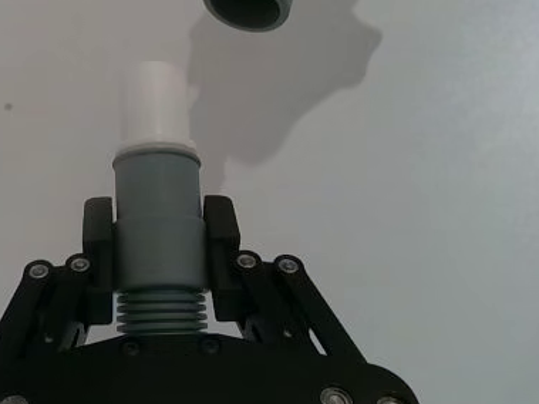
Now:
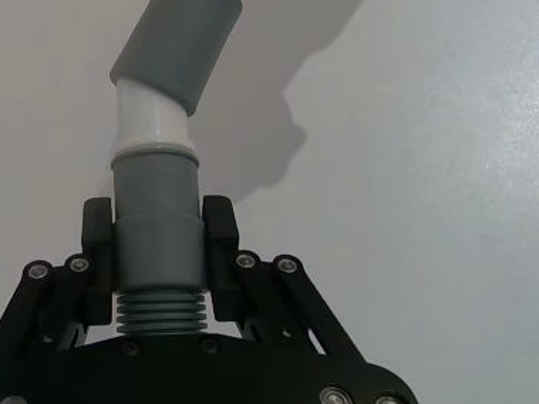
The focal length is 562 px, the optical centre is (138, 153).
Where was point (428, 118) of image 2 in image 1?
[490, 63]
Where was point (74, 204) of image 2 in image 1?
hidden
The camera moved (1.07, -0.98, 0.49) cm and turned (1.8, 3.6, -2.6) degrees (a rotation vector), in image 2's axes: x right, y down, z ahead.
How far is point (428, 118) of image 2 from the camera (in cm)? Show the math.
Same point in image 1: (490, 63)
Lens distortion: too large to triangulate
Depth ~ 25.1 cm
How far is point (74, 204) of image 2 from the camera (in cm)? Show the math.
Same point in image 1: hidden, so can't triangulate
Depth ~ 28.0 cm
